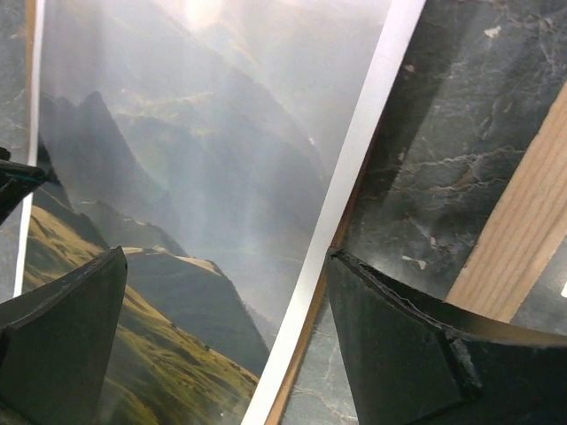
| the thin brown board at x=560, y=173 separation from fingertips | 10.7 cm |
